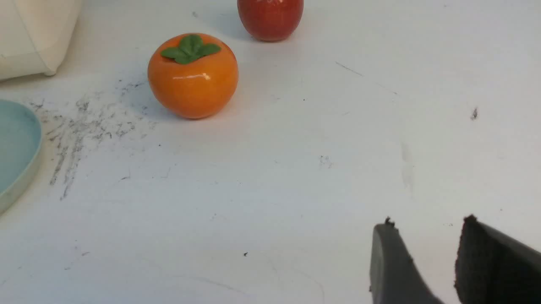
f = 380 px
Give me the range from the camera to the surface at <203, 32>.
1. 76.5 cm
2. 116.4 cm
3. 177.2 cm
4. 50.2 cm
4
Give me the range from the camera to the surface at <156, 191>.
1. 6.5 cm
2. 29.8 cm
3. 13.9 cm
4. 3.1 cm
2
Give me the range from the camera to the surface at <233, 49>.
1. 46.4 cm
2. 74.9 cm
1
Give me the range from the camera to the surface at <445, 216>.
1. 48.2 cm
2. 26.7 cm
2
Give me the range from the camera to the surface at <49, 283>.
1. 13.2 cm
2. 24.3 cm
2
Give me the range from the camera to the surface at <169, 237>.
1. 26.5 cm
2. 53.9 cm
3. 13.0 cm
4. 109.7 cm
1
